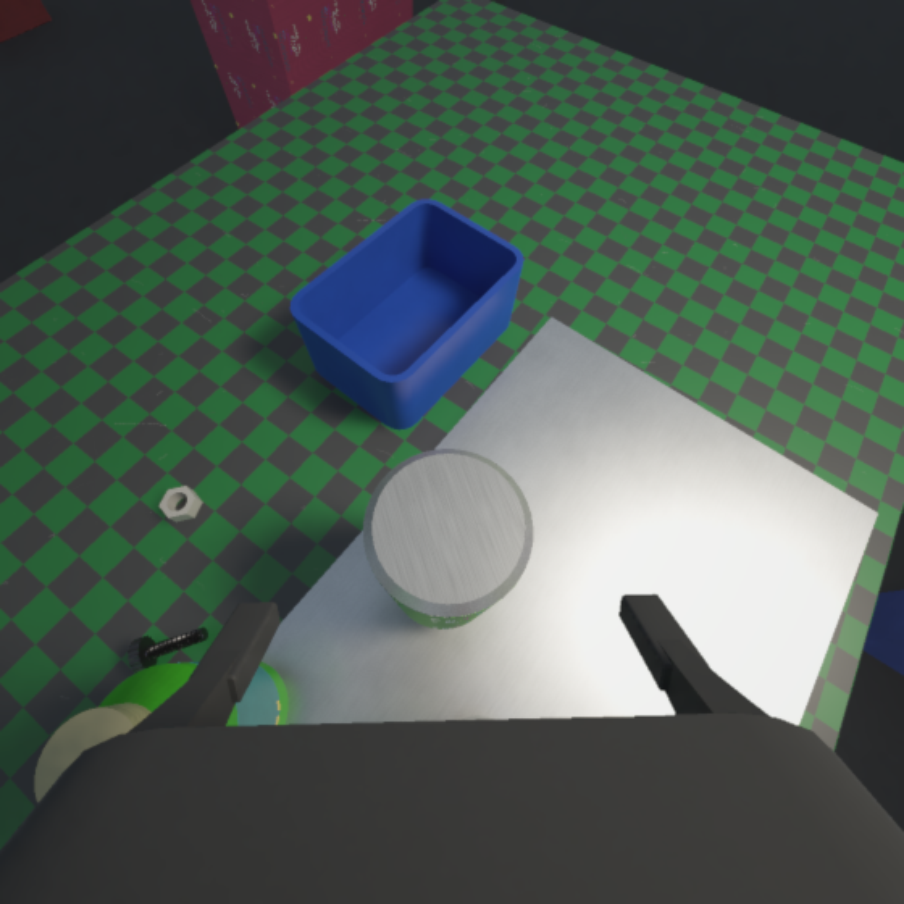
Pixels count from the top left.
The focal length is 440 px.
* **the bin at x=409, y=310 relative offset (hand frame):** left 3.0 centimetres, up 6.6 centimetres, forward 28.7 centimetres
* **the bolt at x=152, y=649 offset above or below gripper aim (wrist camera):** down 10.9 centimetres
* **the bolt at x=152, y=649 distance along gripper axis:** 10.5 centimetres
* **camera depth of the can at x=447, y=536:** 16.5 centimetres
